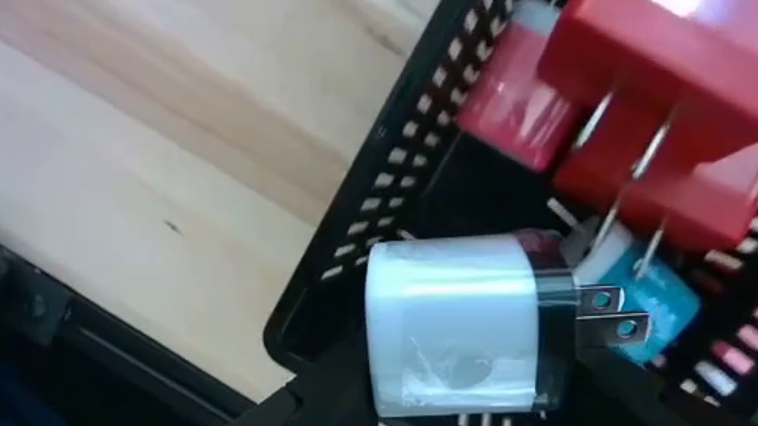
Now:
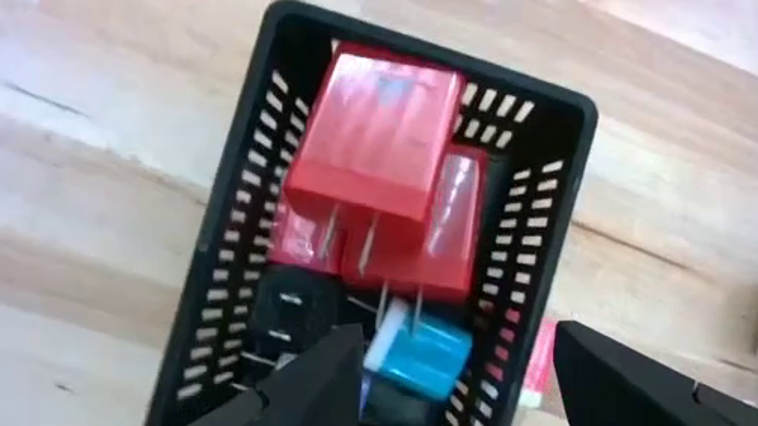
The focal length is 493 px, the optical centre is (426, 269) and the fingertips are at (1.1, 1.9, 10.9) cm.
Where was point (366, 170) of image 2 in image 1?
[716, 22]
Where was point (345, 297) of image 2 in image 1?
[547, 199]
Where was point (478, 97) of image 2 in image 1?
out of view
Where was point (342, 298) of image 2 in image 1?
[541, 203]
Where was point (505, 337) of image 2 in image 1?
out of view
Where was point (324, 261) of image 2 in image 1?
[535, 149]
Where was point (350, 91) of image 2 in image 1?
out of view
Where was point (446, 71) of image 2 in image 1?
out of view
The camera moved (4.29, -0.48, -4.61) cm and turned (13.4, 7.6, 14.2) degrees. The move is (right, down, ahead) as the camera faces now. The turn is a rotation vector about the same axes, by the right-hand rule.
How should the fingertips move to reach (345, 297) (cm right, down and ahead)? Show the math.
Same point in image 1: (547, 199)
Lens distortion: small
Without the rotation = (547, 199) rotated by (-13.4, -7.6, -14.2) degrees = (473, 295)
Parallax in x = 473 - 345 = 128 px
Pixels from centre = 473 - 426 = 47 px
Depth = (focal length × move right - pixels from centre × move ahead) / parallax = (493 × 4.29 - 47 × (-4.61)) / 128 = (2114.97 - (-216.67)) / 128 = 2331.64 / 128 = 18.2 cm
Right of the camera = (x - centre x) × depth / focal length = (345 - 426) × 18.2 / 493 = -3.0 cm
Down from the camera = (y - centre y) × depth / focal length = (297 - 269) × 18.2 / 493 = 1.0 cm
Offset = (right, down, depth) - fingertips = (-3.0, 1.0, 18.2) - (1.1, 1.9, 10.9) = (-4.1, -0.9, 7.3) cm
Would closing now pinch that exact spot? no
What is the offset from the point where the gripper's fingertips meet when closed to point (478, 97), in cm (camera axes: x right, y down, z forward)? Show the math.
Same point in image 1: out of view, so can't triangulate
Depth by eye ≈ 17.3 cm
Right of the camera = (x - centre x) × depth / focal length = (478 - 426) × 17.3 / 493 = 1.8 cm
Down from the camera = (y - centre y) × depth / focal length = (97 - 269) × 17.3 / 493 = -6.0 cm
Offset = (right, down, depth) - fingertips = (1.8, -6.0, 17.3) - (1.1, 1.9, 10.9) = (0.7, -7.9, 6.4) cm
Would closing now pinch that exact spot? no
